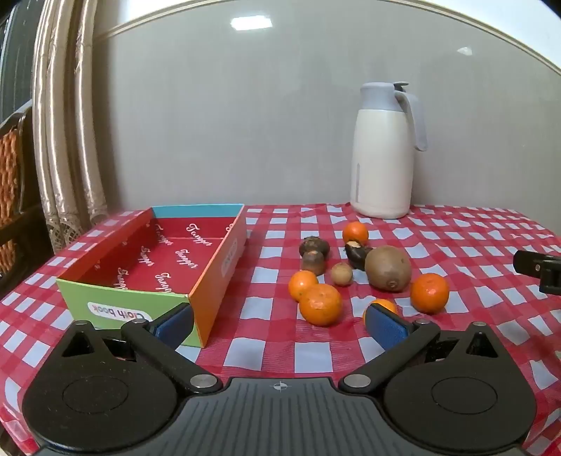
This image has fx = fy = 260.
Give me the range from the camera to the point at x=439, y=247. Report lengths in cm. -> 36.0 centimeters
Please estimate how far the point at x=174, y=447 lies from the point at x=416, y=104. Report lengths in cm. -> 50.3 centimeters
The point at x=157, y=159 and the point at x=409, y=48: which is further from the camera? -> the point at x=157, y=159
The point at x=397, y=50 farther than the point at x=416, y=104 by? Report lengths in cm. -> 8.3 centimeters
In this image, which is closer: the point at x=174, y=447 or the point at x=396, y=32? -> the point at x=174, y=447
